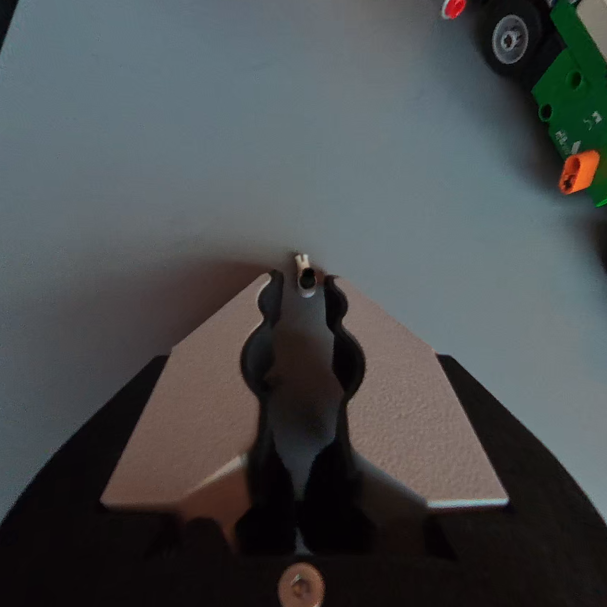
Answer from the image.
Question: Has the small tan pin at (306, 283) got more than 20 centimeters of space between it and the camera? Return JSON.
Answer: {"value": false}

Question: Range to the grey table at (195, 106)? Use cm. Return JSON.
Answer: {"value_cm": 17.4}

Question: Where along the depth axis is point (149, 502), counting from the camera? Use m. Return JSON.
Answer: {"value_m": 0.062}

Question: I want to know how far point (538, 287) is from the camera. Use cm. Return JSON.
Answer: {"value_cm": 16.0}

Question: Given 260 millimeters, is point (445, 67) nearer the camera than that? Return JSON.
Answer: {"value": true}

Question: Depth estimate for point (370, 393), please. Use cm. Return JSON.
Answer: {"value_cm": 8.3}

